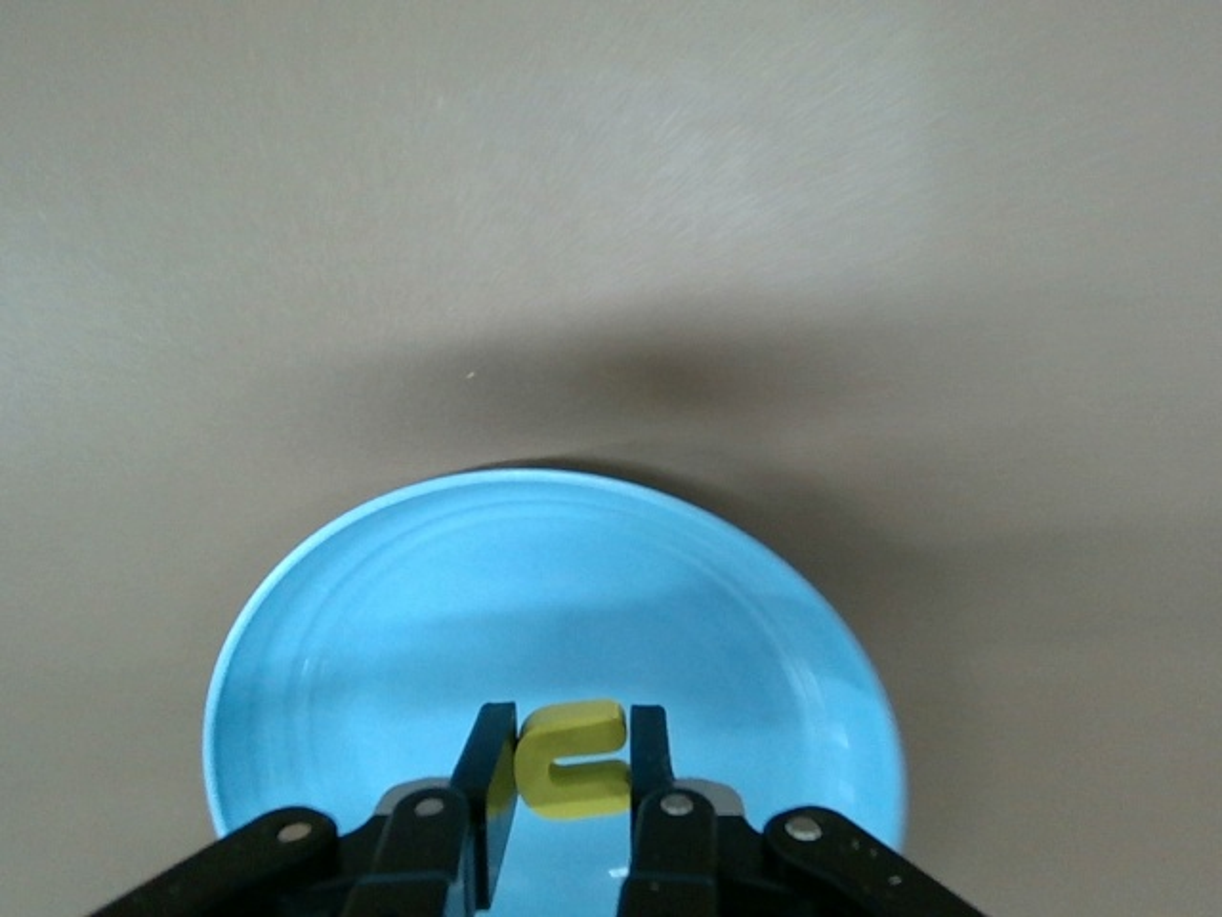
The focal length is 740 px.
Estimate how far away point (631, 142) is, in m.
0.19
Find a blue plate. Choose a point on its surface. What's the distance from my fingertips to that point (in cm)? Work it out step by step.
Where the fingertips would meet: pixel (570, 746), depth ≈ 16.4 cm
Blue plate: pixel (531, 587), depth ≈ 21.2 cm
Ahead = object depth − fingertip depth = 21.2 − 16.4 = 4.8 cm
Right of the fingertips ≈ -1.4 cm
Down from the fingertips ≈ -2.8 cm
Straight-line distance = √(ahead² + right² + down²) = √(4.8² + (-1.4)² + (-2.8)²) = 5.7 cm
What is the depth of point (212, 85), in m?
0.19
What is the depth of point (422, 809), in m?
0.12
